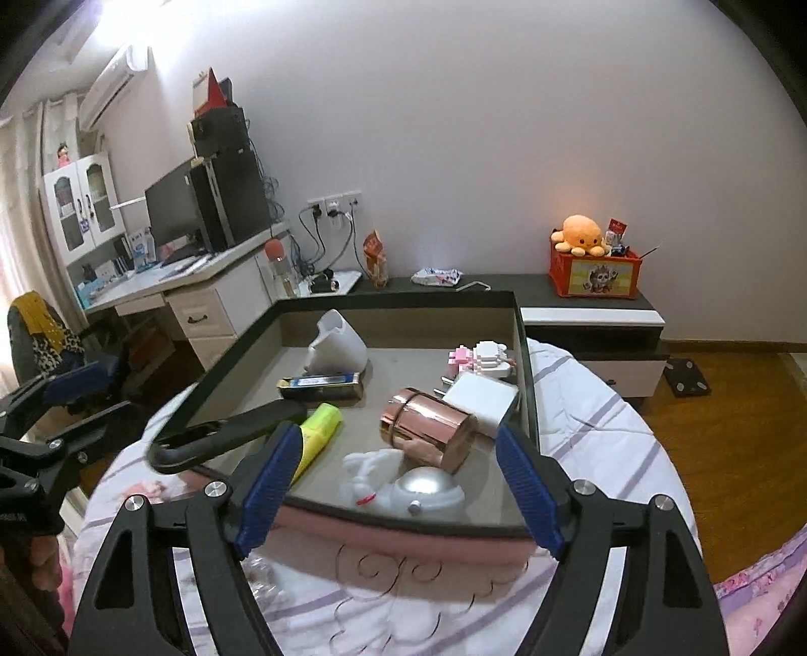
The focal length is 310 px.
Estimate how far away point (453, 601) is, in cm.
12.6
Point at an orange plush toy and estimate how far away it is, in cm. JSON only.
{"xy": [581, 235], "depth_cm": 83.2}
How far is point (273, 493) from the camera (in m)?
0.080
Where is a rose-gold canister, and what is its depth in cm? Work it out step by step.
Location: (435, 433)
Opposite edges: (412, 459), (441, 400)
Size in pixels = sqrt((441 - 412)^2 + (459 - 400)^2) = 66 px
Real size ≈ 4.2 cm
Distance = focal length * real size / size in pixels = 310 * 4.2 / 66 = 19.7 cm
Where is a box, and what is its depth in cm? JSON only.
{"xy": [575, 276], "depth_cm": 90.2}
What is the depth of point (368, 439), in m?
0.235
